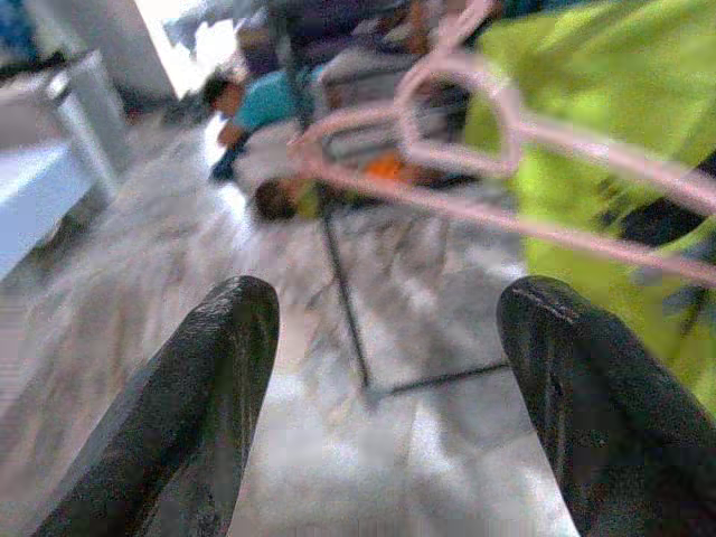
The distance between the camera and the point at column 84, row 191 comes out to 44.6 centimeters.
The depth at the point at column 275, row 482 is 86.7 centimeters.
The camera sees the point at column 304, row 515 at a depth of 81.7 centimeters.
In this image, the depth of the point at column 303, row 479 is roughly 86.3 centimeters.
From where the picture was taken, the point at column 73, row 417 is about 106.5 centimeters away.
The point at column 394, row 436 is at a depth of 89.1 centimeters.
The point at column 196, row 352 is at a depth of 6.7 centimeters.
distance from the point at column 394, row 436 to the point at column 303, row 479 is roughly 19.0 centimeters
